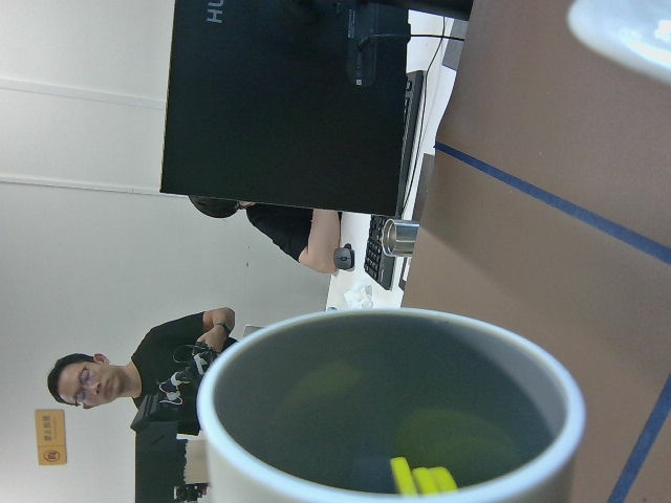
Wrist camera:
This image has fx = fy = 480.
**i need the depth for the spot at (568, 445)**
roughly 10.8 centimetres

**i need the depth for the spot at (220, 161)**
roughly 60.4 centimetres

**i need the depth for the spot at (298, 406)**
roughly 15.5 centimetres

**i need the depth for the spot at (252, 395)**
roughly 14.2 centimetres

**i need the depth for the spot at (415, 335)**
roughly 15.5 centimetres

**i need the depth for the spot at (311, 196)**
roughly 64.6 centimetres

